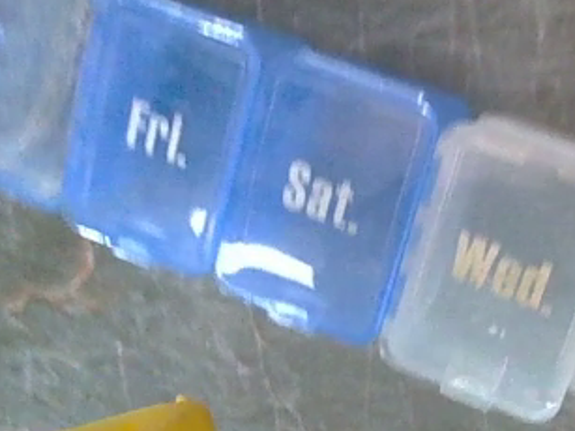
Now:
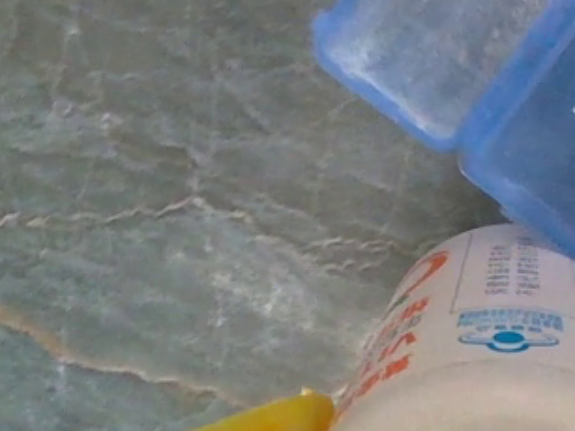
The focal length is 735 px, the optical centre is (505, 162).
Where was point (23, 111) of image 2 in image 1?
out of view
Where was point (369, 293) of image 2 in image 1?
hidden
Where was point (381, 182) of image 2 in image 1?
hidden
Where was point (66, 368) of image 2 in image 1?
out of view
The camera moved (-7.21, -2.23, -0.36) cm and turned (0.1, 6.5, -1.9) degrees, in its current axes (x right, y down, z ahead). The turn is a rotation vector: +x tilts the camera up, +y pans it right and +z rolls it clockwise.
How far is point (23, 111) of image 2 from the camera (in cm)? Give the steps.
Same point in image 1: out of view, so can't triangulate
Depth ≈ 13.8 cm
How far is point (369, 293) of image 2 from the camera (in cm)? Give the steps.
Same point in image 1: hidden, so can't triangulate
Depth ≈ 13.6 cm
